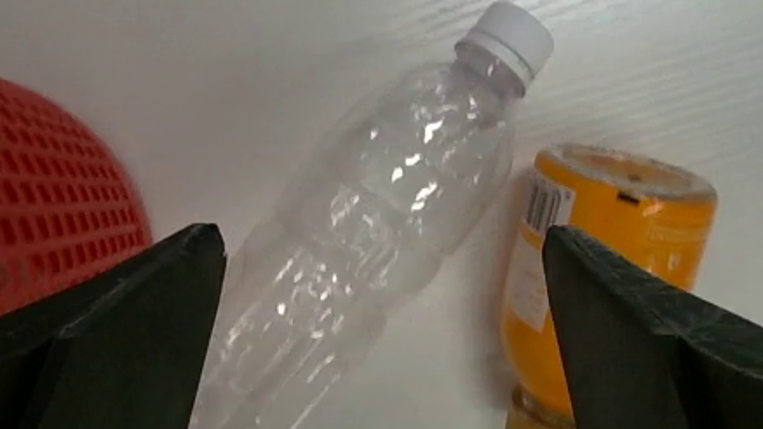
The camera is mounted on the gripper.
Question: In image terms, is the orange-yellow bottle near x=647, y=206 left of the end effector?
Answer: No

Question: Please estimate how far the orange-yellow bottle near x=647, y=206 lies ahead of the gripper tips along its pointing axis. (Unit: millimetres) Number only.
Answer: 43

